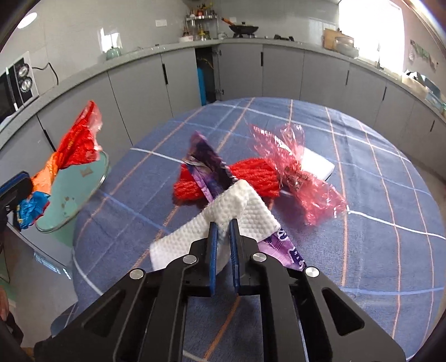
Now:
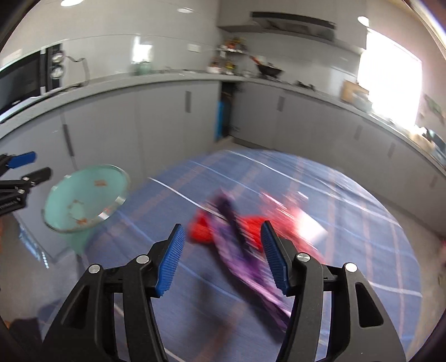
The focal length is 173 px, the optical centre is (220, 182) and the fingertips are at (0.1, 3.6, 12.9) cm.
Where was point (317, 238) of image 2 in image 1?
[327, 175]
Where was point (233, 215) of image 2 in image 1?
[219, 162]
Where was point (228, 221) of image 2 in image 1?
[214, 169]
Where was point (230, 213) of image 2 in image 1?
[214, 159]
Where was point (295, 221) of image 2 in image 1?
[300, 159]
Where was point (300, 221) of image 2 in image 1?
[304, 158]
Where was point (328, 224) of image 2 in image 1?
[336, 162]
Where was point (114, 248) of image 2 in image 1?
[97, 230]
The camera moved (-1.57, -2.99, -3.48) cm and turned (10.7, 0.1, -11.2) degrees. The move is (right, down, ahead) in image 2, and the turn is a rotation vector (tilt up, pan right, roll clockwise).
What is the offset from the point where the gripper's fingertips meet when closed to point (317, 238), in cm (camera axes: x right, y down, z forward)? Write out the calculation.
Match in image 1: (327, 175)
Lens distortion: too large to triangulate
Depth by eye ≈ 19.8 cm
Right of the camera ≈ 13.2 cm
Down from the camera ≈ 7.6 cm
From the fingertips = (right, down, depth) − fingertips = (13.2, 7.6, 19.8) − (0.1, 3.6, 12.9) = (13.1, 4.0, 6.9) cm
If I closed now, would that point be between the fingertips? no
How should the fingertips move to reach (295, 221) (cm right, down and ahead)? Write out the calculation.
Match in image 1: (300, 159)
Lens distortion: too large to triangulate
Depth by eye ≈ 20.0 cm
Right of the camera ≈ 9.5 cm
Down from the camera ≈ 5.0 cm
From the fingertips = (right, down, depth) − fingertips = (9.5, 5.0, 20.0) − (0.1, 3.6, 12.9) = (9.4, 1.4, 7.1) cm
If I closed now, would that point be between the fingertips? no
